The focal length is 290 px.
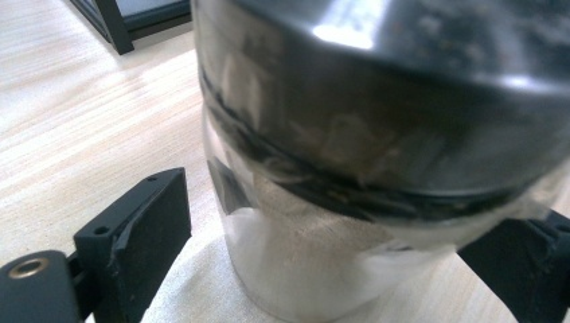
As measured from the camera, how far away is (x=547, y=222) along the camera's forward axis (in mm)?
64

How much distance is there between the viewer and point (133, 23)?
0.182 m

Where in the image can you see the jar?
[316, 268]

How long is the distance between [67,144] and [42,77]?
0.058m

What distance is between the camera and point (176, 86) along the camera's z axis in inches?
6.94

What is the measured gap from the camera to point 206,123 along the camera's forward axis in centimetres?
15.7

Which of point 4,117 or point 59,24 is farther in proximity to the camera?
point 59,24

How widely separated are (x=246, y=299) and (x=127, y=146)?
98 mm

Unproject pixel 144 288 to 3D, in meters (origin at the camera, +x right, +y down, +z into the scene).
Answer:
(-0.033, 0.030, 0.069)

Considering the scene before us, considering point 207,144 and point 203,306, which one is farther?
point 207,144

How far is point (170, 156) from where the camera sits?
0.148 meters

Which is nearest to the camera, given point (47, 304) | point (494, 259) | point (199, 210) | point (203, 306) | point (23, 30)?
point (47, 304)

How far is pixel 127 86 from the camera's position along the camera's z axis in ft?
0.565

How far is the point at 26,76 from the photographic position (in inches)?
6.68

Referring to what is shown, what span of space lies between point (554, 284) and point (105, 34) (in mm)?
240

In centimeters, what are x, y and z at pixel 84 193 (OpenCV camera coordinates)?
(-9.3, 1.4, 13.3)

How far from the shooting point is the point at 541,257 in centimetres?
6.0

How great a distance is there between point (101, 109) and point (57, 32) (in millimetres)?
82
